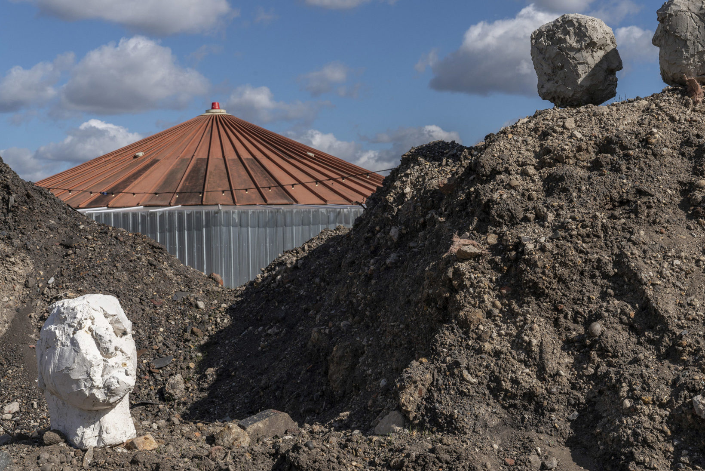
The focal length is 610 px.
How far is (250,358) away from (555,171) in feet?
13.3

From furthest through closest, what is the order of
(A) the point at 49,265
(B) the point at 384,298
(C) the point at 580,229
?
(A) the point at 49,265 → (B) the point at 384,298 → (C) the point at 580,229

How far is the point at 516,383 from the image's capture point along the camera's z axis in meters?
4.43

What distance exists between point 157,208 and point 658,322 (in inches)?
438

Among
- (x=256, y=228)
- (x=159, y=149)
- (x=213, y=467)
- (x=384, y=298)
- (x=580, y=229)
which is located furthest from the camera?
(x=159, y=149)

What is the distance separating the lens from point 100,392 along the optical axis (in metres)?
4.10

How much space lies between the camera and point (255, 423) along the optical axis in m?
4.77

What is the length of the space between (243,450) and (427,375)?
1.43 m

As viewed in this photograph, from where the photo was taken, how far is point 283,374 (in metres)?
6.35

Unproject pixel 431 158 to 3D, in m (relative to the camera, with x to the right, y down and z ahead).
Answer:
(1.03, -1.00, 7.89)

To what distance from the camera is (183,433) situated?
4.69m

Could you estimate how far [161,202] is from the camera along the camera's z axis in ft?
45.0

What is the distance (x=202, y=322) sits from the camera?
8.36 m

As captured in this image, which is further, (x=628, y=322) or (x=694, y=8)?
(x=694, y=8)

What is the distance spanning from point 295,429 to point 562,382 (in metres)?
2.08

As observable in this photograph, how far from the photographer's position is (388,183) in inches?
324

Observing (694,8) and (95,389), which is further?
(694,8)

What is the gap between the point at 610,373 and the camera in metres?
4.31

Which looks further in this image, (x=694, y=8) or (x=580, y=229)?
(x=694, y=8)

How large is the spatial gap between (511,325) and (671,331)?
3.78 ft

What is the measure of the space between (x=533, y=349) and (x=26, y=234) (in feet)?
25.1

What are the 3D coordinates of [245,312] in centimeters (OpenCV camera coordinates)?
(-148, 106, 855)

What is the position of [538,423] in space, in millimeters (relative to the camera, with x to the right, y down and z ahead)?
(1312, 1328, 4260)
